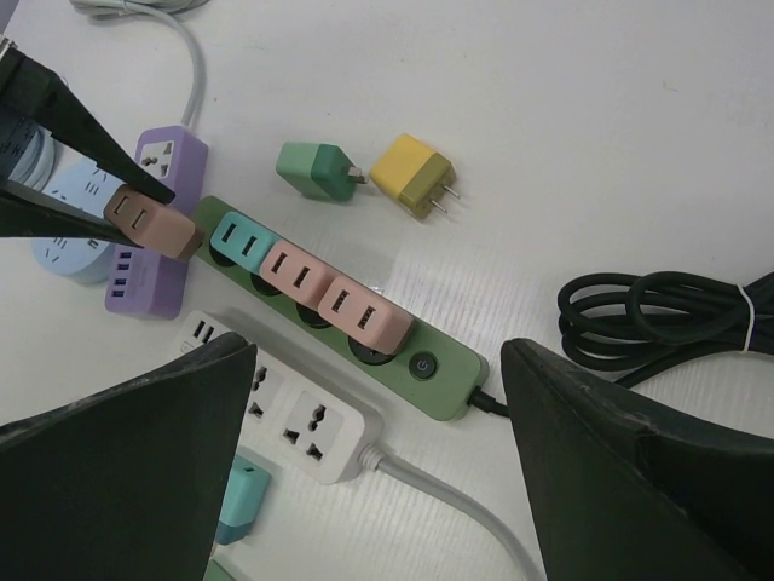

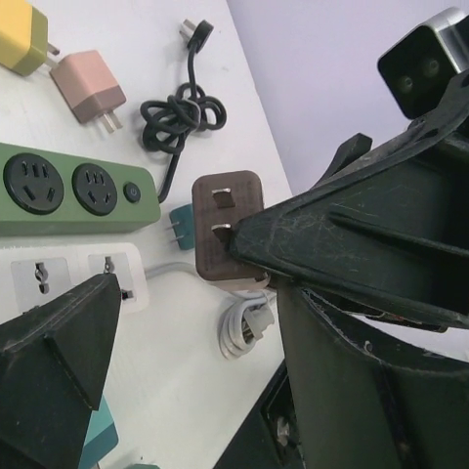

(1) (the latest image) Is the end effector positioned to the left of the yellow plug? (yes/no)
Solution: no
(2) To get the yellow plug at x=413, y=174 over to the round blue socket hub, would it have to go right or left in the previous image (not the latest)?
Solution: left
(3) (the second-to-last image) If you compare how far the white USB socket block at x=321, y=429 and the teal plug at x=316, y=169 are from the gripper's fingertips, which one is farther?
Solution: the teal plug
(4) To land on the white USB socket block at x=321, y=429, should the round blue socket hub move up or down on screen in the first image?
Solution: down
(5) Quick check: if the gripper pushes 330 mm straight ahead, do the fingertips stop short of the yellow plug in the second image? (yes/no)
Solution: no
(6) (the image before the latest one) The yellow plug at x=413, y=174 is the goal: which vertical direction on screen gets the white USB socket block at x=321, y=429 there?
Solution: up
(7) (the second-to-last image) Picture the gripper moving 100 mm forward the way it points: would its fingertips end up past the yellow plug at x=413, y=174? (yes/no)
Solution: no
